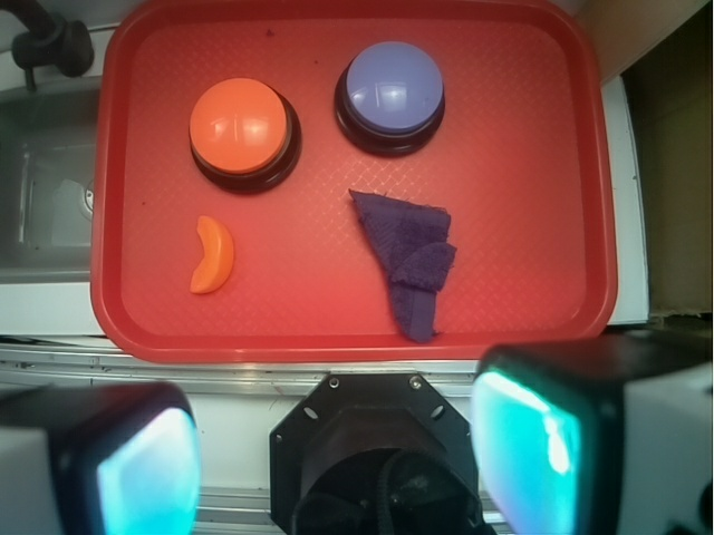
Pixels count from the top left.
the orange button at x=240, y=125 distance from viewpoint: 26 centimetres.
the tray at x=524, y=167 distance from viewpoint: 29 centimetres.
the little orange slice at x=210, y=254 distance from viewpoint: 27 centimetres.
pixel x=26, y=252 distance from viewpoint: 29 centimetres.
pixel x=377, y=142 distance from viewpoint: 28 centimetres.
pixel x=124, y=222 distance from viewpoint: 29 centimetres.
